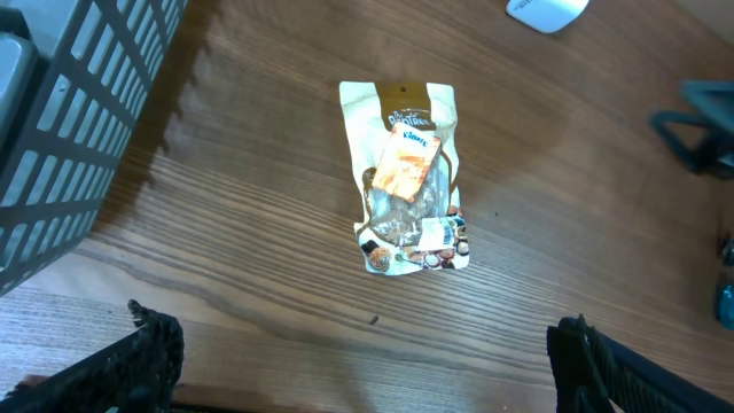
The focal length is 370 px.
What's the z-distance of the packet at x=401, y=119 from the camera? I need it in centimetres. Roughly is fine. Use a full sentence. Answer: From where the picture was taken, the packet at x=401, y=119 is about 43 cm away.
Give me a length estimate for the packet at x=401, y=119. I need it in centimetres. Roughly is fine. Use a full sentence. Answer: The physical length of the packet at x=401, y=119 comes to roughly 22 cm.
